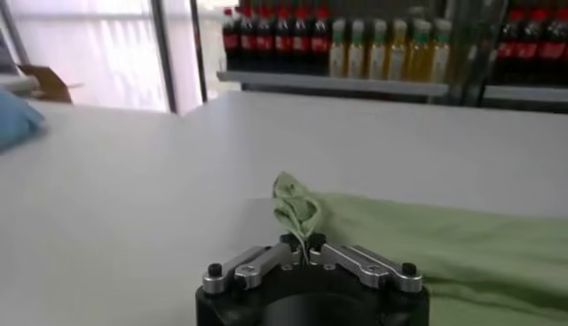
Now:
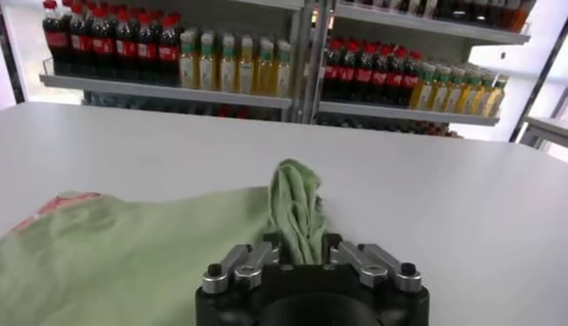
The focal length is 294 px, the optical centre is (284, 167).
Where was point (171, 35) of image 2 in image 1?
[324, 26]
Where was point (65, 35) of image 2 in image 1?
[236, 37]
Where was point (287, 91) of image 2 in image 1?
[443, 76]
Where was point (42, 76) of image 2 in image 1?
[218, 72]
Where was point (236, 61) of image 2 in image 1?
[387, 46]
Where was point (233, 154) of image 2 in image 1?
[414, 138]
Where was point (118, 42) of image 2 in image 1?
[277, 38]
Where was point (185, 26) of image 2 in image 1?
[336, 15]
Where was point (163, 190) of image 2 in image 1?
[357, 168]
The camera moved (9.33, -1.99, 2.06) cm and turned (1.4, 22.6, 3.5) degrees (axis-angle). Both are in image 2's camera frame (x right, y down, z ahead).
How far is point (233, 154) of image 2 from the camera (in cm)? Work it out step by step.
In image 1: (414, 138)
Lens distortion: small
Without the rotation = (414, 138) rotated by (-1.4, -22.6, -3.5) degrees = (289, 144)
Disparity in x = 289 - 233 = 56 px
Pixels from centre = 289 - 284 = 5 px
Depth = (focal length · move right - pixels from centre · move ahead) / disparity = (294 · 9.33 - 5 · 2.06) / 56 = (2743.02 - 10.3) / 56 = 2732.72 / 56 = 48.8 cm
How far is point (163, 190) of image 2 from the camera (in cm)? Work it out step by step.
In image 1: (357, 168)
Lens distortion: small
Without the rotation = (357, 168) rotated by (-1.4, -22.6, -3.5) degrees = (239, 174)
Disparity in x = 239 - 163 = 76 px
Pixels from centre = 239 - 284 = -45 px
Depth = (focal length · move right - pixels from centre · move ahead) / disparity = (294 · 9.33 - (-45) · 2.06) / 76 = (2743.02 - (-92.7)) / 76 = 2835.72 / 76 = 37.3 cm
